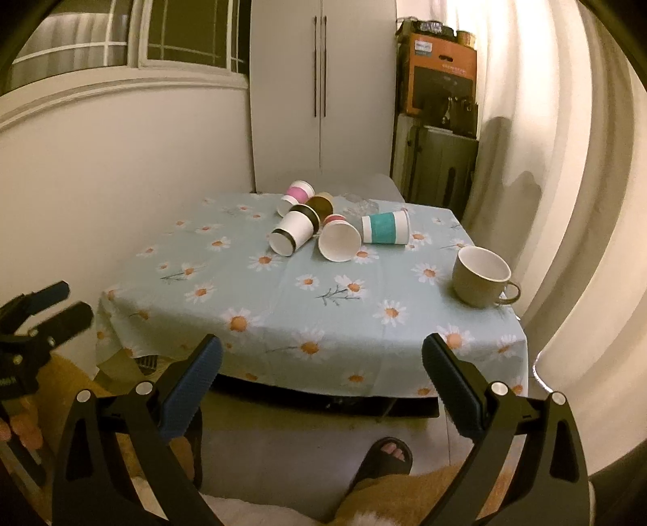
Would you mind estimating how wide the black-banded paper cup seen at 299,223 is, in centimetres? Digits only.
6.2
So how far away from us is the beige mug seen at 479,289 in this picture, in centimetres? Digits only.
32.1
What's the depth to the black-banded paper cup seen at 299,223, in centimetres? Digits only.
46.1
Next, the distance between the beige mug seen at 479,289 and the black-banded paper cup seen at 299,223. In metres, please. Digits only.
0.335
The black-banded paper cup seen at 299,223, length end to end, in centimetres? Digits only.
11.1
